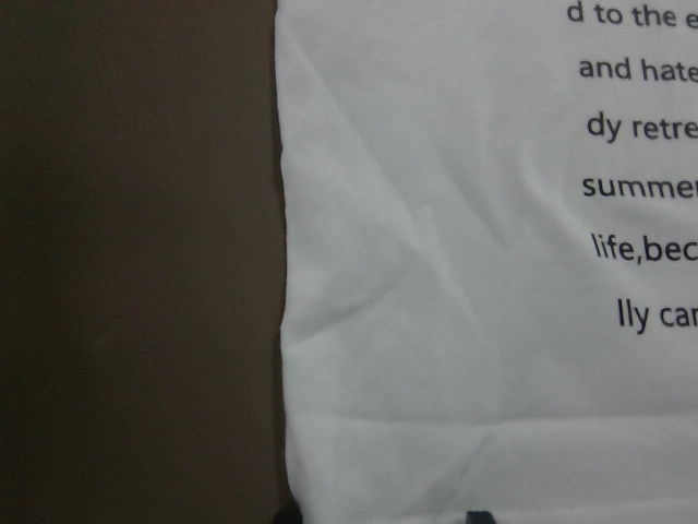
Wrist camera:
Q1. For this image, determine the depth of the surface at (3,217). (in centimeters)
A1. 15.5 cm

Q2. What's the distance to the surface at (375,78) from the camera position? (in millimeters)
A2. 175 mm

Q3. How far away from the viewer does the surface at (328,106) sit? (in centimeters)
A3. 17.2 cm

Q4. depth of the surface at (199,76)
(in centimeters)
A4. 17.0 cm

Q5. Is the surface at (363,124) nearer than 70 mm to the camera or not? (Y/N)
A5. N

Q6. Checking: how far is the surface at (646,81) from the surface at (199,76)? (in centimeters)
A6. 16.1 cm

